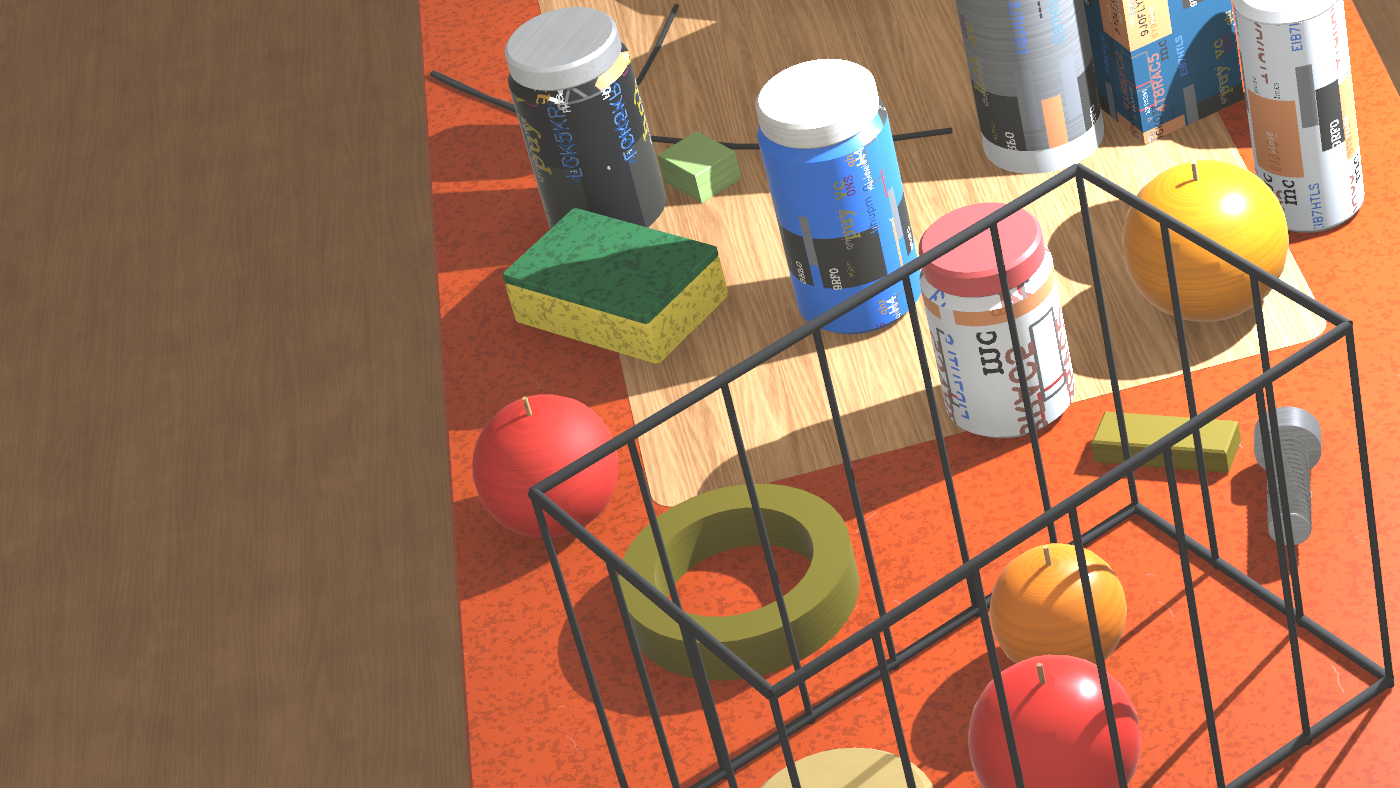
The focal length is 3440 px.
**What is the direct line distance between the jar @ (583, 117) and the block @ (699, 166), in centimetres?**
9 cm

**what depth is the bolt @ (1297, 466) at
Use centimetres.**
158 cm

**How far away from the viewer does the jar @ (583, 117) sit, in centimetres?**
181 cm

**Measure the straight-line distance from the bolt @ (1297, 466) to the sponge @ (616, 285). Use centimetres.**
39 cm

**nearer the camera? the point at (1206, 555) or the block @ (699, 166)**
The point at (1206, 555)

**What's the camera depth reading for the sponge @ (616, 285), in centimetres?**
178 cm

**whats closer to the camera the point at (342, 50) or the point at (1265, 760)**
The point at (1265, 760)

